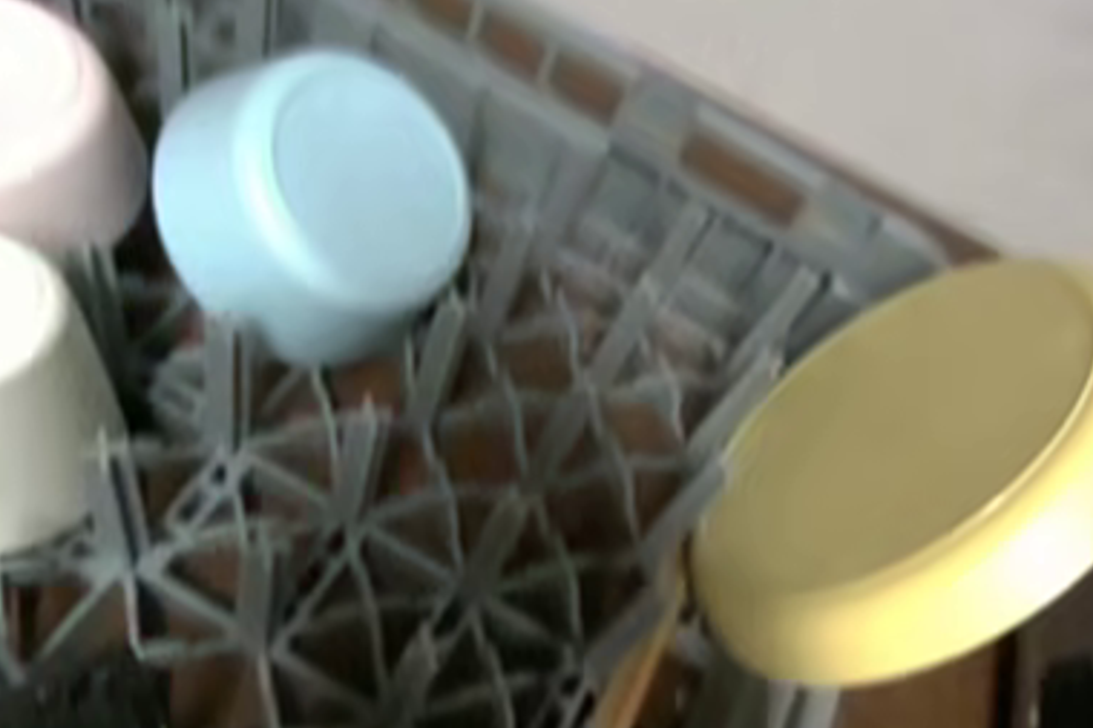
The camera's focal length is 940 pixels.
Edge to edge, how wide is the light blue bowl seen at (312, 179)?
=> about 11.1 centimeters
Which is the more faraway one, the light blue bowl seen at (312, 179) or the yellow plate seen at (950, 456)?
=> the light blue bowl
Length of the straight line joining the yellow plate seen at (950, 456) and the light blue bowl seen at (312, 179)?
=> about 22.8 centimeters
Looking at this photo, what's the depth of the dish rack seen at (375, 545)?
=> about 34.9 centimeters
